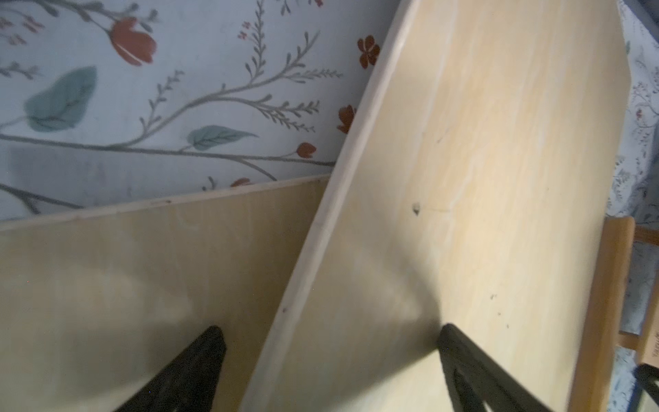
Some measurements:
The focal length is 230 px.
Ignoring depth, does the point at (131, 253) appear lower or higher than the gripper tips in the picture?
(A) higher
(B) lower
A
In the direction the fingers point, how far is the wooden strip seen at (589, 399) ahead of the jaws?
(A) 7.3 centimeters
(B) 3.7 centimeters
B
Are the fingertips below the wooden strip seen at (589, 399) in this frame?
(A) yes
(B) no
B
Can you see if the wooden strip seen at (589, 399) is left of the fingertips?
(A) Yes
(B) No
B
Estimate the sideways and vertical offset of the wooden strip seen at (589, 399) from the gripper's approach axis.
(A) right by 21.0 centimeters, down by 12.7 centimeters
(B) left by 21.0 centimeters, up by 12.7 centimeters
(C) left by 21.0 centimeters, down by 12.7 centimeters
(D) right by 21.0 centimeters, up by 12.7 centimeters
A
